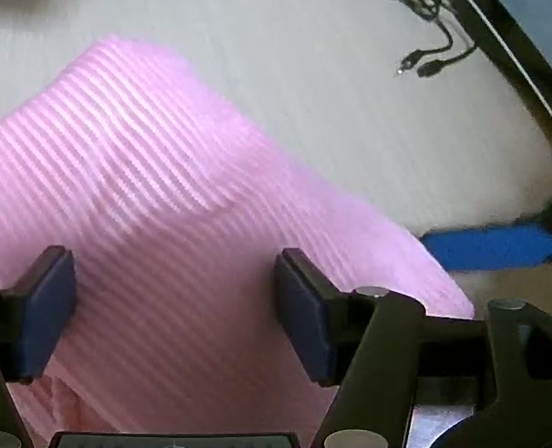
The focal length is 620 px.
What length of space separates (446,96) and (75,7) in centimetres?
24.2

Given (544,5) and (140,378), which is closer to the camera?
(140,378)

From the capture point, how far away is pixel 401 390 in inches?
3.12

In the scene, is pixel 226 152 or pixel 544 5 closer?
pixel 226 152

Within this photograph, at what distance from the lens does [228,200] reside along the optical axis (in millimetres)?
159

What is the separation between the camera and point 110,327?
0.148m

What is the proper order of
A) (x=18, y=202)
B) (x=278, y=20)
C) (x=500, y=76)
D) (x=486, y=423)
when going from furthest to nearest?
1. (x=500, y=76)
2. (x=278, y=20)
3. (x=18, y=202)
4. (x=486, y=423)

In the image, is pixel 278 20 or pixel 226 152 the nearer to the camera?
pixel 226 152

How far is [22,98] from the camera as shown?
255 mm

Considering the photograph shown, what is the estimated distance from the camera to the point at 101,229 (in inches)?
5.85

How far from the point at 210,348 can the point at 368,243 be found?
5.3cm

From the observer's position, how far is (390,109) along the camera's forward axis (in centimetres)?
36.0

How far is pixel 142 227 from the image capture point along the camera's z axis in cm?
15.0

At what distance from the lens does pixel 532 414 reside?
0.072 metres

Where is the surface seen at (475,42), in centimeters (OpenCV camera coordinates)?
(16.0, -13.5, 45.9)

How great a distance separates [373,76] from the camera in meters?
0.374

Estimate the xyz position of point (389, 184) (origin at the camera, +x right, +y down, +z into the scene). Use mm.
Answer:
(59, -19, 322)

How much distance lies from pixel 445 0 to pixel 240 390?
1.358 feet

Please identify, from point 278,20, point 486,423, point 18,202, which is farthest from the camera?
point 278,20

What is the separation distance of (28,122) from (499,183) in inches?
11.59

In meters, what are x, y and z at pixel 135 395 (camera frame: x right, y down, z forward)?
(-0.033, 0.043, 0.148)

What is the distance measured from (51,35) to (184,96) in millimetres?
156

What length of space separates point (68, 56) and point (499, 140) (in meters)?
0.275
